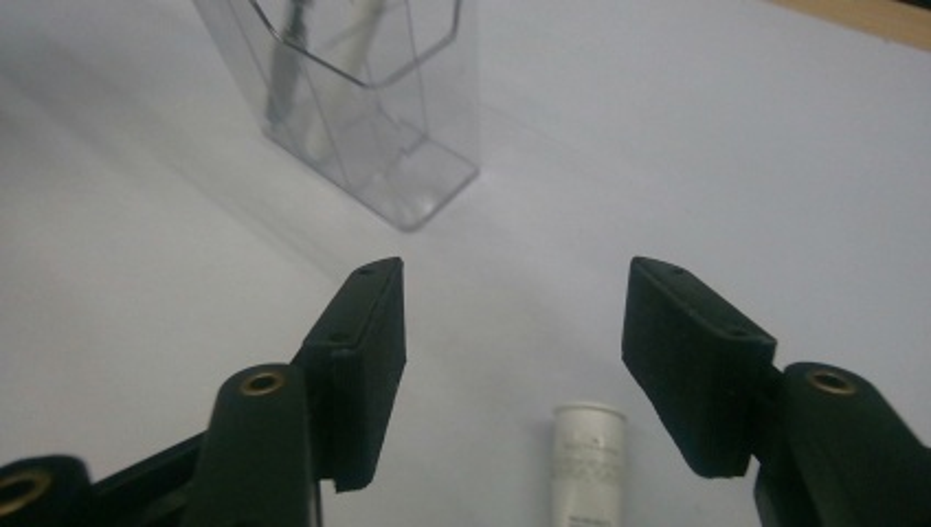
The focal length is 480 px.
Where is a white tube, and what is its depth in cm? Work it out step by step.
Position in the image: (587, 479)
Endpoints: (552, 464), (624, 464)
Apparent size = 624 - 552 = 72 px
Physical size ~ 2.4 cm
Depth = focal length * physical size / apparent size = 480 * 2.4 / 72 = 16.0 cm
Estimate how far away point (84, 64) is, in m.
0.327
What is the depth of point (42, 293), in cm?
22.6
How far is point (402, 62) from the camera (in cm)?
22.6
